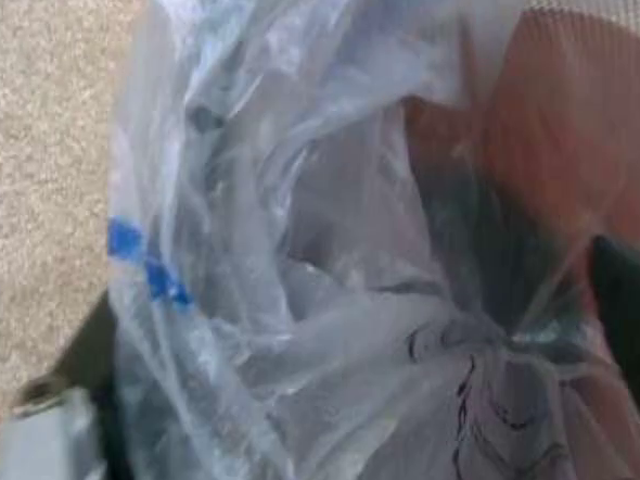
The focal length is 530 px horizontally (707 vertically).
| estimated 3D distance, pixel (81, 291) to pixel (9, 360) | 0.048 meters |
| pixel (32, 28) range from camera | 0.357 meters |
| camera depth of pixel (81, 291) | 0.329 meters |
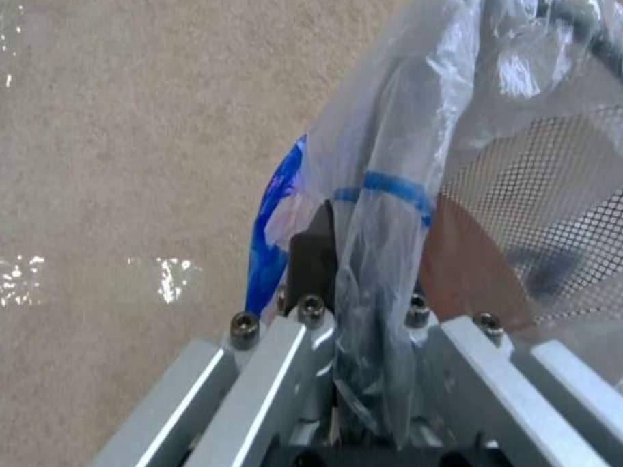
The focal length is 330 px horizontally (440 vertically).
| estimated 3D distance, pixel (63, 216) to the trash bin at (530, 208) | 0.471 meters |
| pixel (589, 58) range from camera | 0.130 meters |
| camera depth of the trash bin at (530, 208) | 0.185 meters |
